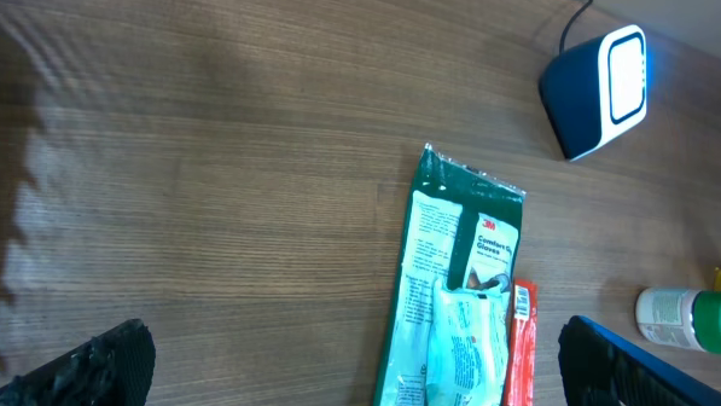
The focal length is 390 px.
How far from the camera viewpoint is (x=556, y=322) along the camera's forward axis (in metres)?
0.419

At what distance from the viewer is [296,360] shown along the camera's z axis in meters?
0.301

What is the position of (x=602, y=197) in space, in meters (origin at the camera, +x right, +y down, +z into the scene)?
(0.297, -0.007, 0.480)

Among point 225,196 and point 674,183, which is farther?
point 674,183

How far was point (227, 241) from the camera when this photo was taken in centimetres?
29.3

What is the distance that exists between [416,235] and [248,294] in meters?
0.149

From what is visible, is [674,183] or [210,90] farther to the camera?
[674,183]

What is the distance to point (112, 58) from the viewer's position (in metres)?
0.279

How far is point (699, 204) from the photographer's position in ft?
1.868

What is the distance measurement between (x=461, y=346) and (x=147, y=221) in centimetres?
25.4

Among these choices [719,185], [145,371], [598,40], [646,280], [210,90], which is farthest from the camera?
[719,185]

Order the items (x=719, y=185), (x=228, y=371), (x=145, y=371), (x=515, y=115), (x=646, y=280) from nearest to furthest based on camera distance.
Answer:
(x=145, y=371) < (x=228, y=371) < (x=515, y=115) < (x=646, y=280) < (x=719, y=185)

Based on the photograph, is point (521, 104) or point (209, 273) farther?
point (521, 104)

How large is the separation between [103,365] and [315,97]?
29.2 centimetres

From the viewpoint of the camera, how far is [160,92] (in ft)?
0.948

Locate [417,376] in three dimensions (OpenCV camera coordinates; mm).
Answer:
(46, 141, 318)

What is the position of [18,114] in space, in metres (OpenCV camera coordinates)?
(-0.223, -0.058, 0.251)

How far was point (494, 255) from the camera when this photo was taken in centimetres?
37.8

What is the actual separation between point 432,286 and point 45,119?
31.3cm

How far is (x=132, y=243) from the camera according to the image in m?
0.267

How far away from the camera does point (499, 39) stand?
1.465 ft

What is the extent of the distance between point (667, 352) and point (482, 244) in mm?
328

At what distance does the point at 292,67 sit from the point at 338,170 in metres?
0.098
